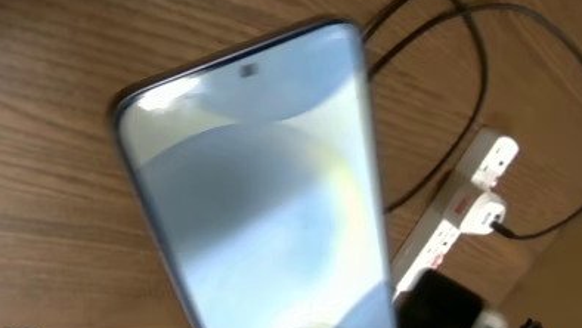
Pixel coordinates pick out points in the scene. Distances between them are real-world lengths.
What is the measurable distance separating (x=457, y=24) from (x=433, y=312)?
0.274 metres

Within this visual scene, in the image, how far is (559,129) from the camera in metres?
0.616

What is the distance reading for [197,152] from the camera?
4.68 inches

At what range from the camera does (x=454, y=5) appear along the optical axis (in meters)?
0.397

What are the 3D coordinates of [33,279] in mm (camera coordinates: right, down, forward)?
(-172, 78, 313)

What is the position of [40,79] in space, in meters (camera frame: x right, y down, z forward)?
(-0.133, -0.045, 0.254)

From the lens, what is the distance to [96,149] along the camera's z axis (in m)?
0.291

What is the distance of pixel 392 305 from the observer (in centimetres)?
18.4

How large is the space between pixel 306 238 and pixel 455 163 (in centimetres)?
41.4

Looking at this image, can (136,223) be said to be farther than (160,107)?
Yes

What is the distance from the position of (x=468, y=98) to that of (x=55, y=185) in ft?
1.231

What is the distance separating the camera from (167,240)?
12.4cm

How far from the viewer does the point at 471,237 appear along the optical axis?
2.136ft

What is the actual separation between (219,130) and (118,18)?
17.5 centimetres

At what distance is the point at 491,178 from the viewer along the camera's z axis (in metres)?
0.528

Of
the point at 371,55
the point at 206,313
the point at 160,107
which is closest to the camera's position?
the point at 160,107

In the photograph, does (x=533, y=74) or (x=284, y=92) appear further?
(x=533, y=74)

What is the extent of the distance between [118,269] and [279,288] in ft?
0.776

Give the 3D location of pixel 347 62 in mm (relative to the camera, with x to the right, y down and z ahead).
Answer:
(16, -28, 134)

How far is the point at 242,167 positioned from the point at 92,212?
0.220m

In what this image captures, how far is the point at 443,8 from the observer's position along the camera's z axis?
1.284ft

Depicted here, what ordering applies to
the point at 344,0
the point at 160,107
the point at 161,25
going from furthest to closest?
1. the point at 344,0
2. the point at 161,25
3. the point at 160,107

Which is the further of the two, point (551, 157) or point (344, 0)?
point (551, 157)
